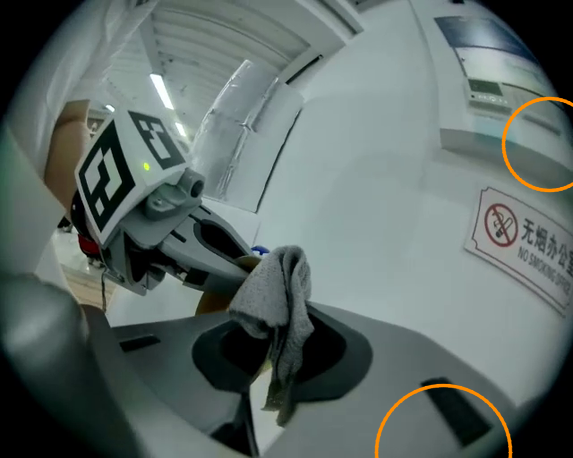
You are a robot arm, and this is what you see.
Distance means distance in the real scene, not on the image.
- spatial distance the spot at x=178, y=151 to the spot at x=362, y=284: 33 centimeters
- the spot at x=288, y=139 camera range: 58 centimeters
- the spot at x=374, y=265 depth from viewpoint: 22 centimeters
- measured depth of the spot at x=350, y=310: 22 centimeters
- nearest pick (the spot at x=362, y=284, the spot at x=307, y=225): The spot at x=362, y=284
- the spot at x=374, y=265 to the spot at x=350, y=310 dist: 10 centimeters
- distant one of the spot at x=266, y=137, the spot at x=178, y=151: The spot at x=266, y=137
